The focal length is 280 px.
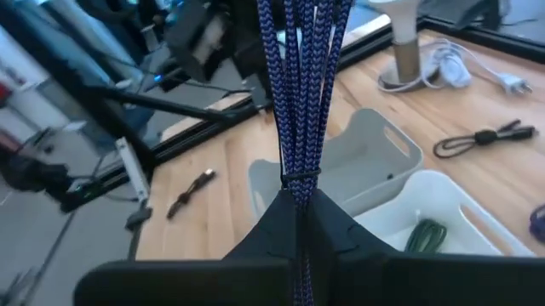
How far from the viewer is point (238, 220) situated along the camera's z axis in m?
0.440

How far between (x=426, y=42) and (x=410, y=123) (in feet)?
0.853

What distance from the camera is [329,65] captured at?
9.9 cm

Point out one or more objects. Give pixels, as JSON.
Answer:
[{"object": "bundled dark-blue braided USB cable", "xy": [297, 93]}]

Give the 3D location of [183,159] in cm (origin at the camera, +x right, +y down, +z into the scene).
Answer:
(-20.8, 1.2, 66.3)

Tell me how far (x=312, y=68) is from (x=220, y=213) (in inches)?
16.14

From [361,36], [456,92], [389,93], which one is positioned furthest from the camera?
[361,36]

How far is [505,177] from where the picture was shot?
0.312 metres

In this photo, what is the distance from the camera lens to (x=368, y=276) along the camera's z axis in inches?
1.88

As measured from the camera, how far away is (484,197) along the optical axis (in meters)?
0.306

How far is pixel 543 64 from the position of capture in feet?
1.330

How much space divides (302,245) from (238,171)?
448 millimetres

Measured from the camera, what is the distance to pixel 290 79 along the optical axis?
96 millimetres

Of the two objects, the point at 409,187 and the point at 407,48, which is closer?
the point at 409,187

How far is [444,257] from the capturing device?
3.6cm

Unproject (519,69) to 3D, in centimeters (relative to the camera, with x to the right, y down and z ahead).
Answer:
(38.1, -13.0, 41.8)

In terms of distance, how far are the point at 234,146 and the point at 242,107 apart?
0.128 metres

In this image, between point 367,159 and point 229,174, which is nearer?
point 367,159
